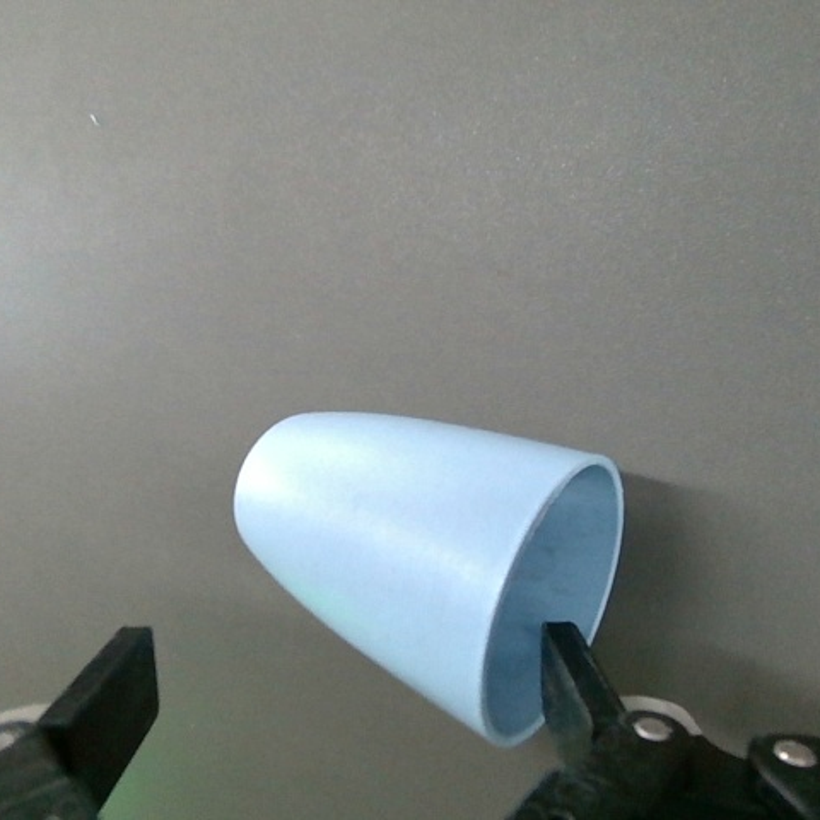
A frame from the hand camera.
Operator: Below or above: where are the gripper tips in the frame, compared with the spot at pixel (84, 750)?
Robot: above
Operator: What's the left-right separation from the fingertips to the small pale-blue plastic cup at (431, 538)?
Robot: right 19mm
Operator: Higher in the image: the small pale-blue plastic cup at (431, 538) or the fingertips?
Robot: the small pale-blue plastic cup at (431, 538)
